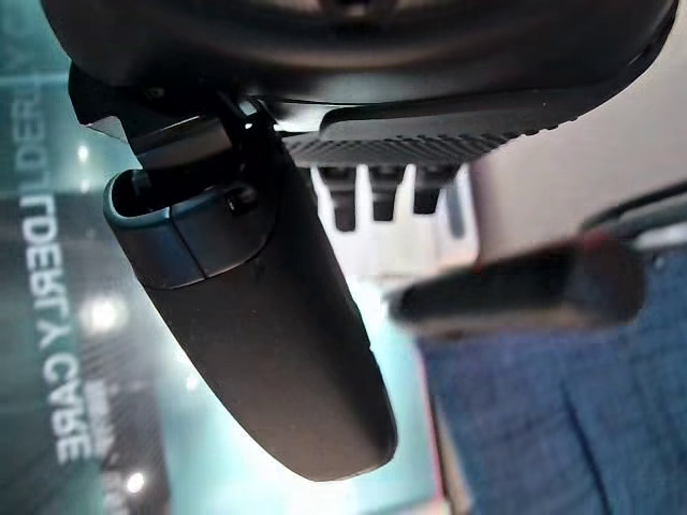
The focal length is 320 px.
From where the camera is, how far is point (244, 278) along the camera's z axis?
6.2 centimetres

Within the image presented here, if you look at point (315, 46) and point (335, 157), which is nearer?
point (315, 46)

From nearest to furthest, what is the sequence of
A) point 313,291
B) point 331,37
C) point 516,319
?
point 331,37 < point 313,291 < point 516,319

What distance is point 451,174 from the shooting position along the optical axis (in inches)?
4.78

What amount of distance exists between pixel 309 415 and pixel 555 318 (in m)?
0.119

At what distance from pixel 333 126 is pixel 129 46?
0.033m

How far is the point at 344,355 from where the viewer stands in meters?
0.079

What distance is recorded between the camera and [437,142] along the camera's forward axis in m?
0.074

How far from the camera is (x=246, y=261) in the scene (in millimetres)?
61

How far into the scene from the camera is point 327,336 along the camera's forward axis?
0.075 m

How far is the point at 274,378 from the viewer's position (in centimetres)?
7.5

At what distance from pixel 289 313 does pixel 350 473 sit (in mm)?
59

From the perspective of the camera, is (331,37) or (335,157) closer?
(331,37)

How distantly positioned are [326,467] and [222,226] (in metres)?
0.075

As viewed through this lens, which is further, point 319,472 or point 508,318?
point 508,318

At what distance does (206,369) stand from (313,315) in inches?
1.08

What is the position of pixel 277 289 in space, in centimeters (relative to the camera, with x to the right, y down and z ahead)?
(-1.3, 0.4, 6.5)

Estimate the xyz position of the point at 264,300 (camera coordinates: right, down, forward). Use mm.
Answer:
(-16, 7, 66)

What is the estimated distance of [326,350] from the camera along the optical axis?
75 millimetres

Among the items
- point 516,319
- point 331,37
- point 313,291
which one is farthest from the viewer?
point 516,319

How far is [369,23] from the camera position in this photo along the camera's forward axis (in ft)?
0.147

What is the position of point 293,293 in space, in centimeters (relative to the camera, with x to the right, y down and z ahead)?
(-1.0, 0.5, 6.7)
